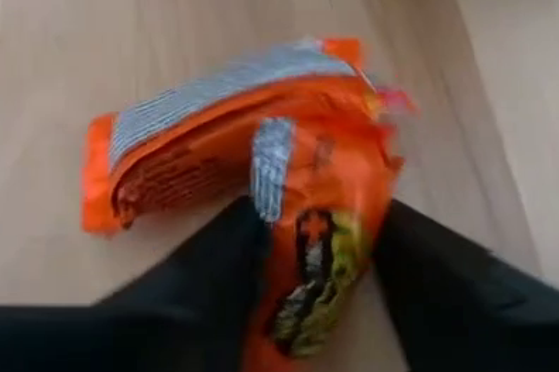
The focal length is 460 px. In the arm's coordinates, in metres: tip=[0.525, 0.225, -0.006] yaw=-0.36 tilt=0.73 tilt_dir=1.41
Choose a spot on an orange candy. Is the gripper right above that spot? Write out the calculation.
Orange candy: at (314, 227)
Going straight down, the gripper lands at: (317, 209)
Offset right in the image ≈ 0.001 m
Offset up in the image ≈ -0.009 m
Image right, in the arm's axes = (cos(yaw), sin(yaw)) = (cos(-0.36), sin(-0.36)) = (0.936, -0.352)
Image up, in the arm's axes = (-sin(yaw), cos(yaw)) = (0.352, 0.936)
Move = offset right · image right + offset up · image up = 0.001 · (0.936, -0.352) + (-0.009) · (0.352, 0.936) = (-0.002, -0.009) m
Goal = tip + move = (0.525, 0.225) + (-0.002, -0.009) = (0.523, 0.216) m
Length of the move = √((-0.002)² + (-0.009)²) = 0.009 m
Lined up (within 0.02 m)? 0.009 < 0.02, so yes
